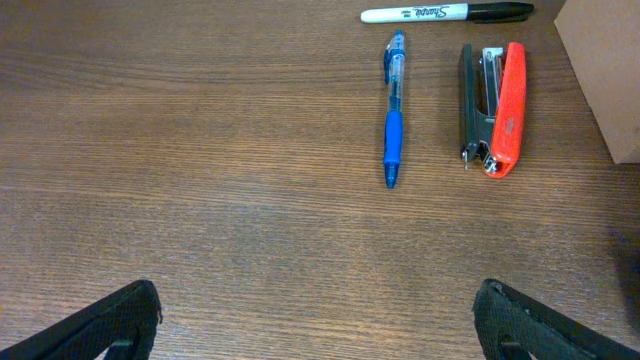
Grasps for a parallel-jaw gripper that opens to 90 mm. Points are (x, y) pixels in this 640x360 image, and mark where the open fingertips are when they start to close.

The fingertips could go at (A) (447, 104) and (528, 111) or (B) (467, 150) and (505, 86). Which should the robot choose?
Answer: A

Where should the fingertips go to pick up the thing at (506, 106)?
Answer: [[441, 105], [535, 114]]

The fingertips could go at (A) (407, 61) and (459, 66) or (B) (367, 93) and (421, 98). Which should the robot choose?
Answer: B

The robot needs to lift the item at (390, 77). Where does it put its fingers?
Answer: [[373, 102], [415, 102]]

